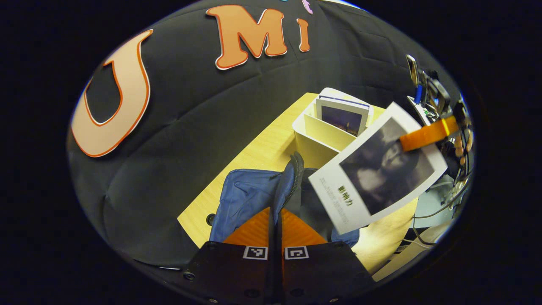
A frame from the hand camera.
Q1. Distance of point column 278, row 67 from camera < 900 millimetres? (Y/N)
A1. Y

Q2. What margin of depth does point column 256, row 123 have over point column 330, row 104? Reply in plain English.
A2. Relative to point column 330, row 104, point column 256, row 123 is further back by 226 millimetres.

Q3. Can you tell me which is farther away, point column 253, row 115 or point column 233, row 194? Reply in plain English.
A3. Of point column 253, row 115 and point column 233, row 194, the camera is farther from point column 253, row 115.

Q4. What's the as-the-crow-flies distance from point column 256, row 123 to point column 253, row 115? Reply in plain English.
A4. The actual distance between point column 256, row 123 and point column 253, row 115 is close to 54 millimetres.

Q5. For my depth test, please say which of point column 206, row 122 and point column 206, row 193 is the farther object. Reply in plain English.
A5. Of point column 206, row 122 and point column 206, row 193, the one farther from the camera is point column 206, row 193.

Q6. Please estimate how far point column 330, row 104 lies from point column 206, row 193. Reply in plain English.
A6. Point column 330, row 104 and point column 206, row 193 are 580 millimetres apart.

